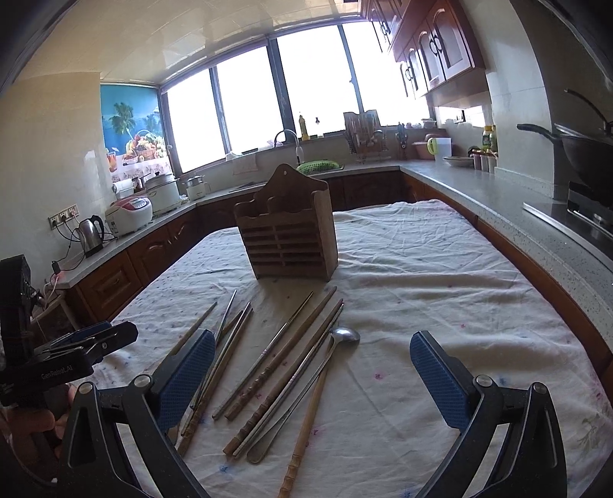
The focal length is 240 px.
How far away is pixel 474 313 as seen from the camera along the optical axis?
229mm

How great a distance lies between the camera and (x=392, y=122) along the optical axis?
1708 millimetres

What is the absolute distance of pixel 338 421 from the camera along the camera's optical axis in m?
0.16

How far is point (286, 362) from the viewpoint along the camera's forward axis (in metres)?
0.24

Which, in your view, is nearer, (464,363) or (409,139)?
(464,363)

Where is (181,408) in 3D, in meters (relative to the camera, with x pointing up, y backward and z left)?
(-0.055, -0.066, 0.049)

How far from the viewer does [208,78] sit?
169.2 cm

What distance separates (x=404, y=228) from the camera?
495mm

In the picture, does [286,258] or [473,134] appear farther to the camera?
[473,134]

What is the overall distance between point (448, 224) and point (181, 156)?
103.72 inches

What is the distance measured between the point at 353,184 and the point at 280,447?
1.38 m

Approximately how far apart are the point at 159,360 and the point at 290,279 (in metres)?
0.24

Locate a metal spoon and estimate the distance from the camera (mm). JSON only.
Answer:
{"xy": [326, 360], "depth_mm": 226}

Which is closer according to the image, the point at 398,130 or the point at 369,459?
the point at 369,459

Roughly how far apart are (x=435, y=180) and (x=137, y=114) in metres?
2.55

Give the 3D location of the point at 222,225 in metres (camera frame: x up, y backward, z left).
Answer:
(0.270, -1.600, 0.642)

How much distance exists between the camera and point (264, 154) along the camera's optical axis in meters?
1.84

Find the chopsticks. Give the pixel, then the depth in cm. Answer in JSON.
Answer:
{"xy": [284, 345], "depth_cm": 26.0}

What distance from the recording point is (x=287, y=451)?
143 mm
